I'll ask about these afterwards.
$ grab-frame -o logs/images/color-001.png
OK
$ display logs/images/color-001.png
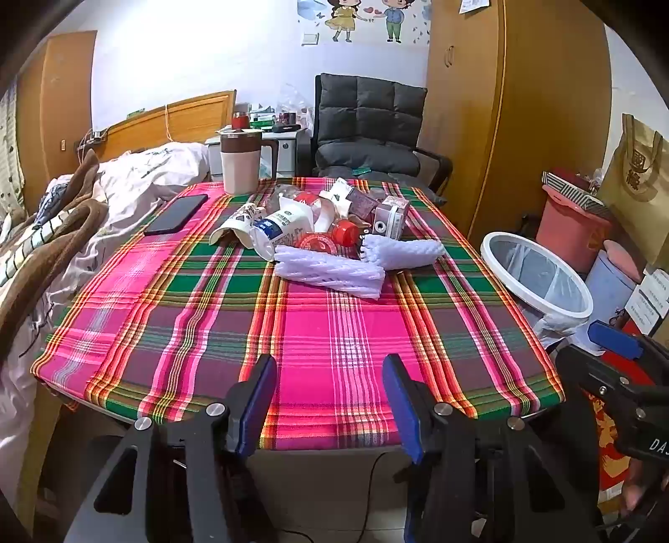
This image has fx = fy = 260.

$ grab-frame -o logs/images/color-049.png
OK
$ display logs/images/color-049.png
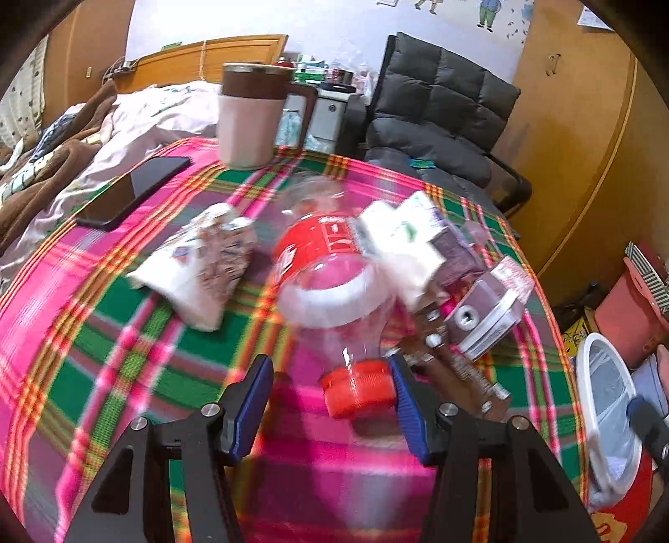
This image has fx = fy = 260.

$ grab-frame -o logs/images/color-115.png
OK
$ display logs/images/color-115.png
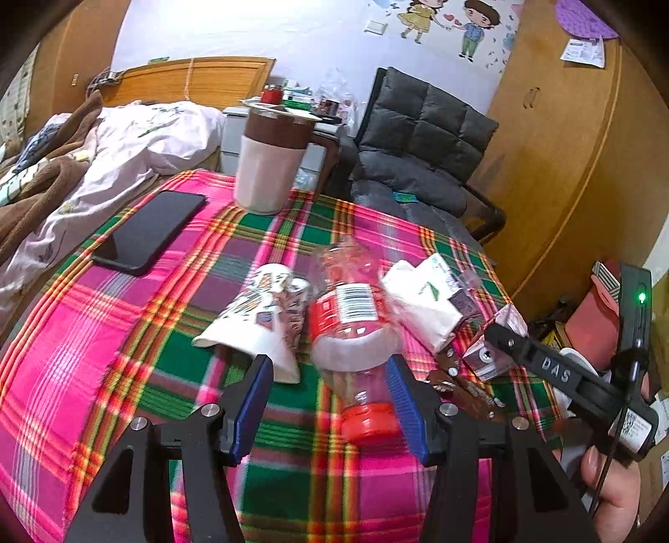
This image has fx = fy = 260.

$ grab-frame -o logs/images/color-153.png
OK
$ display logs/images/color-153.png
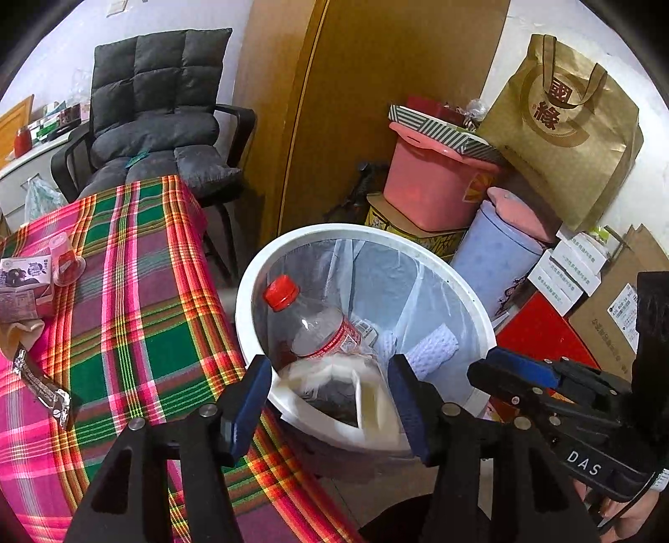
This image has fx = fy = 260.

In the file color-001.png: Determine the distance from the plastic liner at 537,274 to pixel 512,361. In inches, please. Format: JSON {"value_in": 13.9}
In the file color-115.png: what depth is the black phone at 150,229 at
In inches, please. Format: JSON {"value_in": 8.7}
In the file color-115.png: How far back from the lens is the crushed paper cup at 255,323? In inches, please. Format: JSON {"value_in": 5.8}
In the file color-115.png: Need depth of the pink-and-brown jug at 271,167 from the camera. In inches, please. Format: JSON {"value_in": 10.4}
